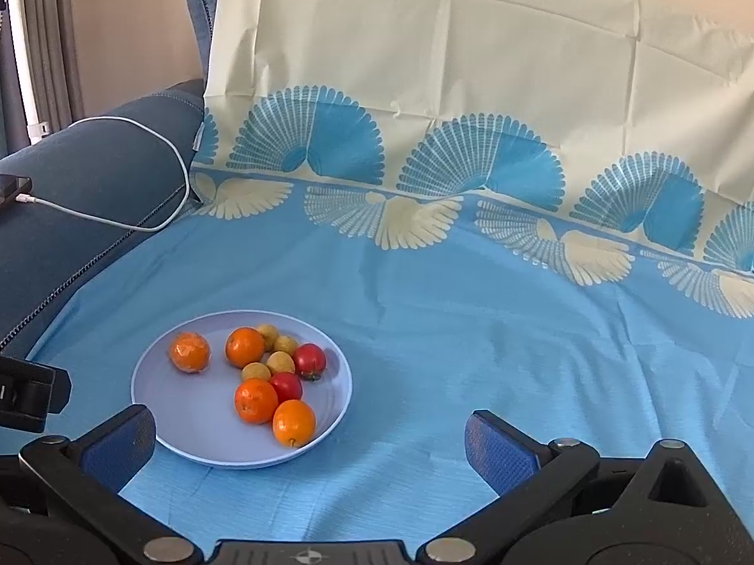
Q1. If I push the plate at (200, 425) from its left side, will it move toward the centre or away from the centre of the photo?
A1. toward the centre

Q2. Which half of the photo should I crop off to keep the plate at (200, 425), right or left?
A2. right

